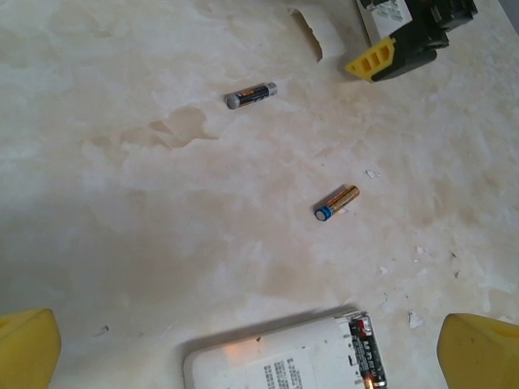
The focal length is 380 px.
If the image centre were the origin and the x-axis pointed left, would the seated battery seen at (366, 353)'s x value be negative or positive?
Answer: Negative
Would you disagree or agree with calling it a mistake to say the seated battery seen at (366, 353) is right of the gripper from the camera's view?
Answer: Disagree
